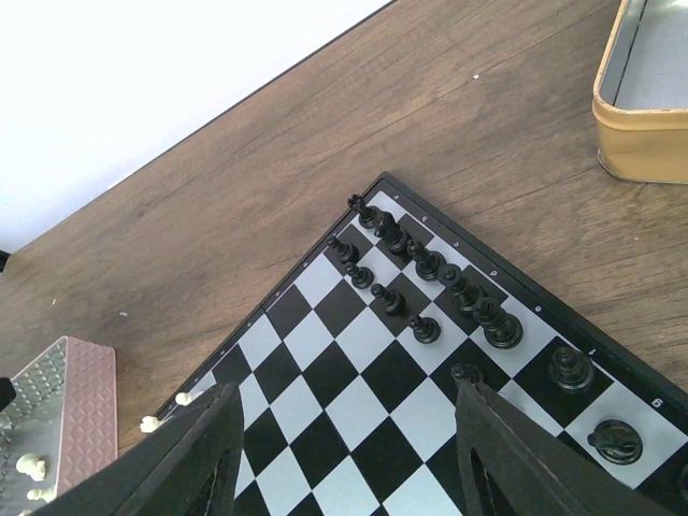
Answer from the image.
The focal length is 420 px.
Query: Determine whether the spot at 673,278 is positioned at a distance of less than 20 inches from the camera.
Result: Yep
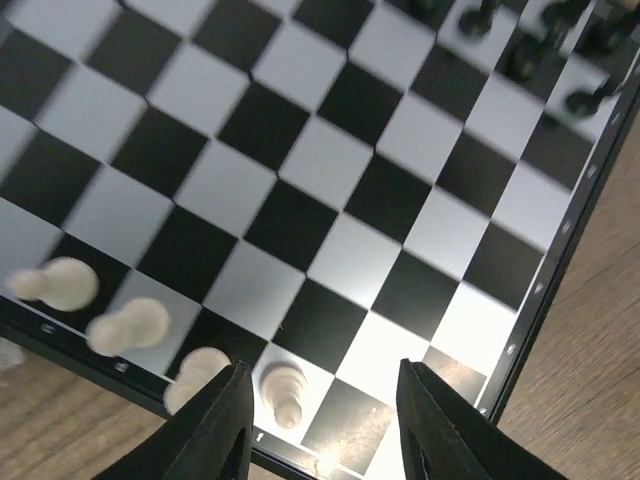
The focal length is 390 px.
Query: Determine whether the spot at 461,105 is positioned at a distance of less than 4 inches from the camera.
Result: Nope
